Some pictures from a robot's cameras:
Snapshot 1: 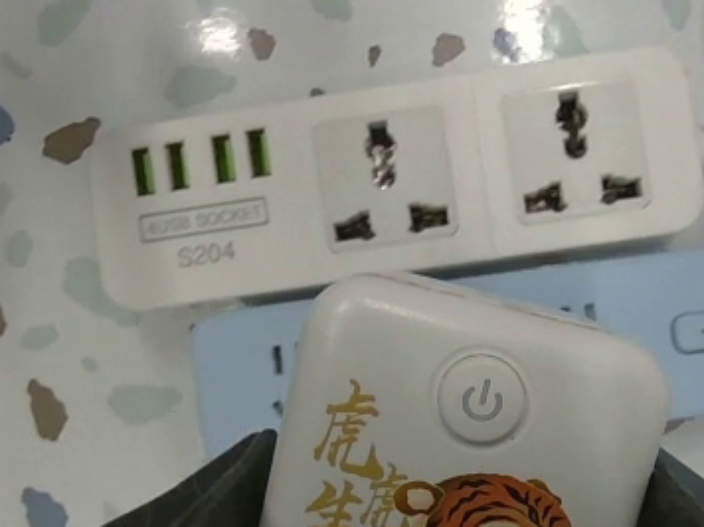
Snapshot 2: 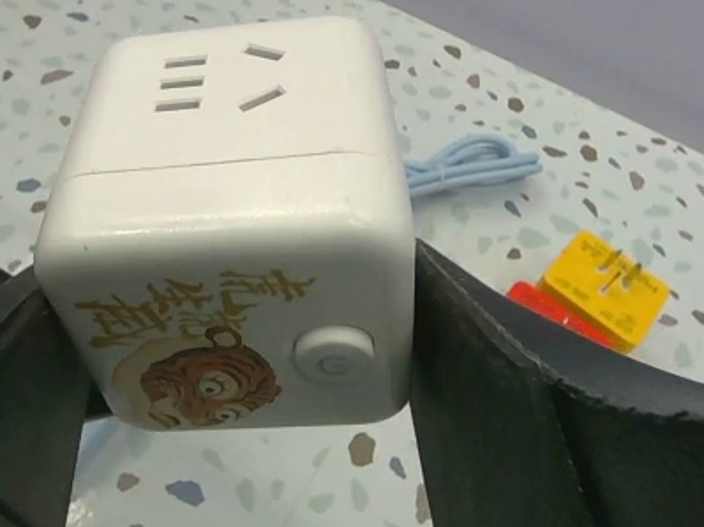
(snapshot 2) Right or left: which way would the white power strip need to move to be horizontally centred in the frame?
Right.
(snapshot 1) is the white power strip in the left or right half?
Right.
